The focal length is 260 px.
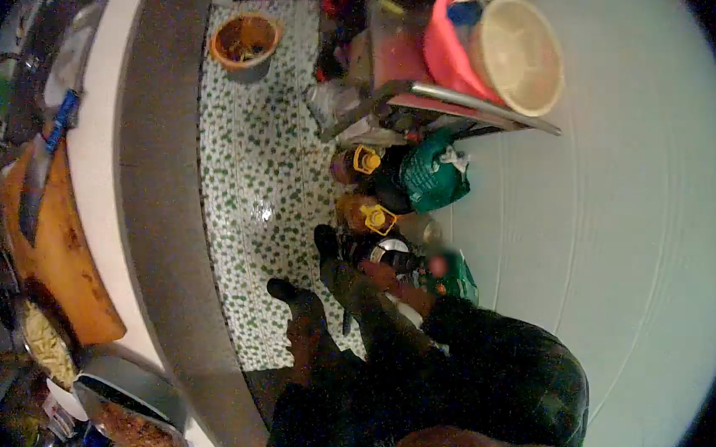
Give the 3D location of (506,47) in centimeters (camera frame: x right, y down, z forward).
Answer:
(33.6, -38.9, 41.0)

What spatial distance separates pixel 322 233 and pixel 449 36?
96.4 centimetres

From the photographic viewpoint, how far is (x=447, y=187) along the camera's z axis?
95.9 cm

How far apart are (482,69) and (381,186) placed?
0.74m

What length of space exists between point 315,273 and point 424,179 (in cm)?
63.5

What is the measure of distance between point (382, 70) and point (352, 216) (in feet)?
2.07

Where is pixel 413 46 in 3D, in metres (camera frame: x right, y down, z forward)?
(0.192, -0.597, 0.718)

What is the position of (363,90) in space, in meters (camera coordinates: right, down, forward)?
(0.022, -0.468, 0.830)

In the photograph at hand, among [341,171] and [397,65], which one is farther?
[341,171]

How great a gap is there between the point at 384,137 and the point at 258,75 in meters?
0.63

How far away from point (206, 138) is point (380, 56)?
769 millimetres

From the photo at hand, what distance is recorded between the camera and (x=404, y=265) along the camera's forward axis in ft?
3.50

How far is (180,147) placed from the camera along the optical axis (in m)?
0.82

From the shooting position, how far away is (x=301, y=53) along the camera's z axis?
3.312 feet

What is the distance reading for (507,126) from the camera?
0.69 meters

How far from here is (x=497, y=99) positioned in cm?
39.5

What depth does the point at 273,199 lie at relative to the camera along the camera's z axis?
108.4cm

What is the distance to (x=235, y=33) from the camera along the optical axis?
30.71 inches

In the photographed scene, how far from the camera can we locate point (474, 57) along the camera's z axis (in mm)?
382

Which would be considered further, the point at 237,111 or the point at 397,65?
the point at 237,111
